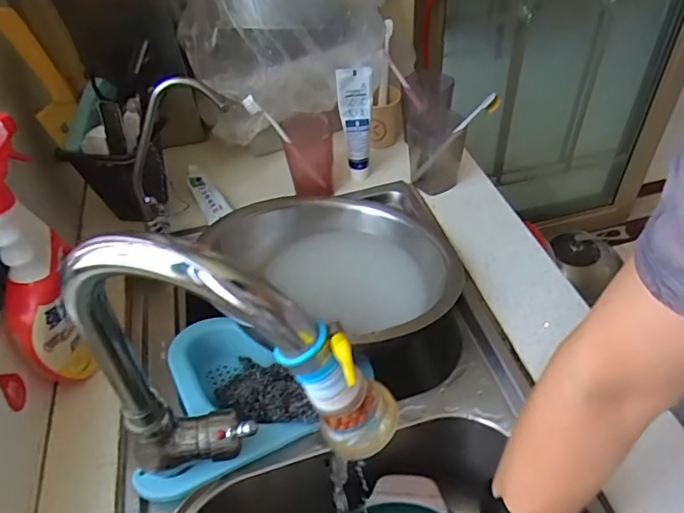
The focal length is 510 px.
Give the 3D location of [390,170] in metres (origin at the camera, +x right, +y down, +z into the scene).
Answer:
(0.079, -0.137, 0.813)

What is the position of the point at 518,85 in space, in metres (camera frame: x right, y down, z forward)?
(0.497, -0.480, 1.418)

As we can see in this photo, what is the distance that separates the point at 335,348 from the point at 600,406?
0.196 meters

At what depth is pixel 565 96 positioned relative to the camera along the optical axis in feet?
5.075

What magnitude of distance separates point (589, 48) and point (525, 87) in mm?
201

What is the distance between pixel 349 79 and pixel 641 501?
590 mm

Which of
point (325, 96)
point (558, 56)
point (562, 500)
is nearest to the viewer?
point (562, 500)

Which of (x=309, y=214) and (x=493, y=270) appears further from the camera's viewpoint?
(x=309, y=214)

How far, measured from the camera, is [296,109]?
2.651ft

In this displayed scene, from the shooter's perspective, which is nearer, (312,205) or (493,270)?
(493,270)

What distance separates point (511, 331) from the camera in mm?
575

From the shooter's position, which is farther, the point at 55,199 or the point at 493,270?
the point at 55,199

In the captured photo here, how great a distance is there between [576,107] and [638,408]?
55.42 inches

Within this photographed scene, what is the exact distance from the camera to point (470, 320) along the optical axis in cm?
59.0

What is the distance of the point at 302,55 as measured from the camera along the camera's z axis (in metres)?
0.757

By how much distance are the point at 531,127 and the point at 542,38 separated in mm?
330

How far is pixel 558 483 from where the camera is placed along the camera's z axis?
1.146 ft

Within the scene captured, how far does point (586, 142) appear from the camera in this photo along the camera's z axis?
5.289 feet

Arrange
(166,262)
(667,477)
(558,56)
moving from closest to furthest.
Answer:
1. (166,262)
2. (667,477)
3. (558,56)

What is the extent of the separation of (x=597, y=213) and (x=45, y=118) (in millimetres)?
1775

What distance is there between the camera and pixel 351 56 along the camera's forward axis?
78.2 centimetres

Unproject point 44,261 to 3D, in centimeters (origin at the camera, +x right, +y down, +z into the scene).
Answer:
(-27.0, 0.5, 48.7)

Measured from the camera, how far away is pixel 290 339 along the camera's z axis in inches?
10.09
